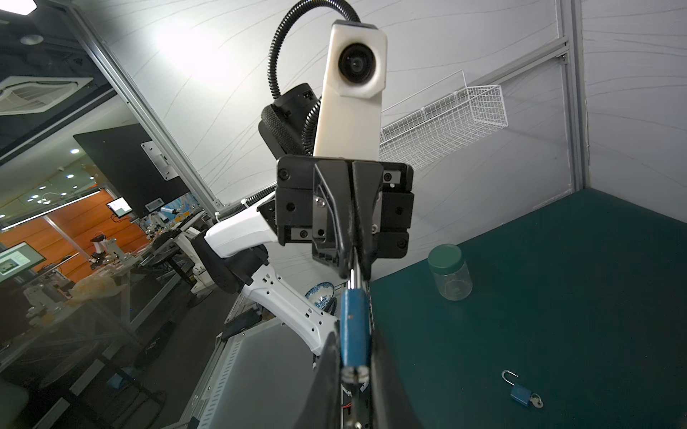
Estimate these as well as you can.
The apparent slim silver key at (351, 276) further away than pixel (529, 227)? No
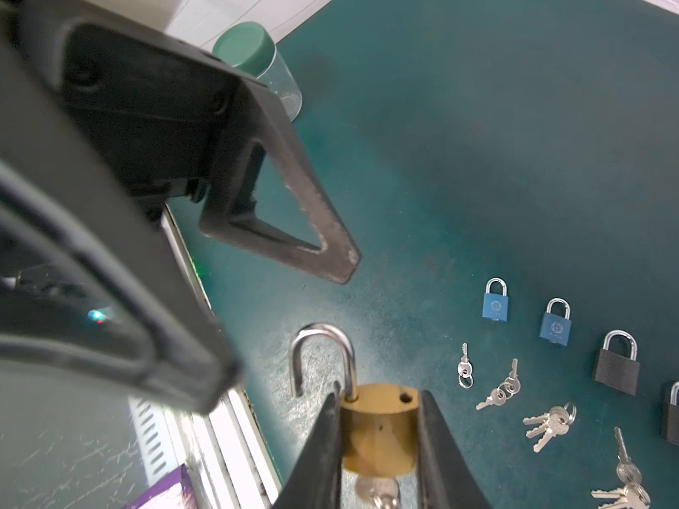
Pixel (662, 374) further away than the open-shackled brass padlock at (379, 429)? Yes
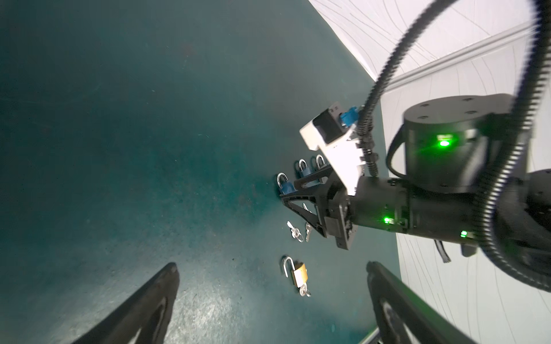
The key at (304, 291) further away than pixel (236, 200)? Yes
